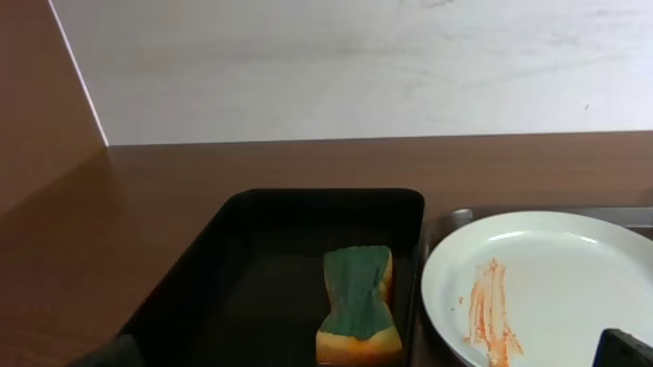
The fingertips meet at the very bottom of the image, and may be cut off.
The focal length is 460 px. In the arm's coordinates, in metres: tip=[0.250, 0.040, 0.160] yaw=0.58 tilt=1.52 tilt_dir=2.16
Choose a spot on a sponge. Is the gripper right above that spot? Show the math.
Sponge: pixel (357, 340)
Going straight down, the gripper lands: below the image
Error right in the image ≈ -0.023 m
Error up in the image ≈ 0.140 m
Image right, in the arm's axes = (cos(yaw), sin(yaw)) = (cos(0.58), sin(0.58)) = (0.836, 0.548)
Image up, in the arm's axes = (-sin(yaw), cos(yaw)) = (-0.548, 0.836)
Move = error right * image right + error up * image up = -0.023 * (0.836, 0.548) + 0.140 * (-0.548, 0.836) = (-0.096, 0.104) m
Goal = tip + move = (0.250, 0.040) + (-0.096, 0.104) = (0.154, 0.144) m
Distance to move = sqrt((-0.096)^2 + 0.104^2) = 0.142 m
Lined up (within 0.02 m)? 0.142 >= 0.02, so no
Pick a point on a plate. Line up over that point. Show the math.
Plate: pixel (538, 278)
Going straight down, the gripper lands: below the image
Error right in the image ≈ 0.113 m
Error up in the image ≈ 0.212 m
Image right, in the arm's axes = (cos(yaw), sin(yaw)) = (cos(0.58), sin(0.58)) = (0.836, 0.548)
Image up, in the arm's axes = (-sin(yaw), cos(yaw)) = (-0.548, 0.836)
Move = error right * image right + error up * image up = 0.113 * (0.836, 0.548) + 0.212 * (-0.548, 0.836) = (-0.022, 0.239) m
Goal = tip + move = (0.250, 0.040) + (-0.022, 0.239) = (0.228, 0.279) m
Distance to move = sqrt((-0.022)^2 + 0.239^2) = 0.240 m
Lined up before moving (within 0.02 m)? 0.240 >= 0.02, so no
